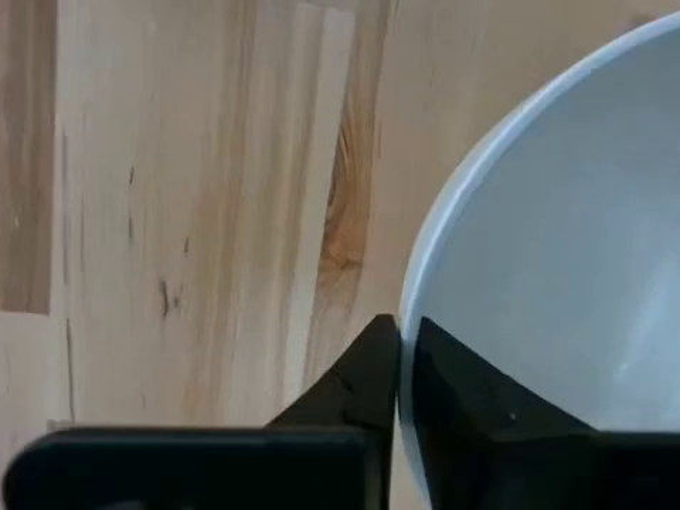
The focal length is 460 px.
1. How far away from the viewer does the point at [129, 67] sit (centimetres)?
14.4 centimetres.
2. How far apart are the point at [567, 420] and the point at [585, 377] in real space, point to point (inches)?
3.1 inches.
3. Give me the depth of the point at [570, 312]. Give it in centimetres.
12.3 centimetres.
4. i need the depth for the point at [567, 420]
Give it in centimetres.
5.9 centimetres.
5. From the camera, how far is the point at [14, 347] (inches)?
6.2 inches.
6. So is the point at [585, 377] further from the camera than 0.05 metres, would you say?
Yes.
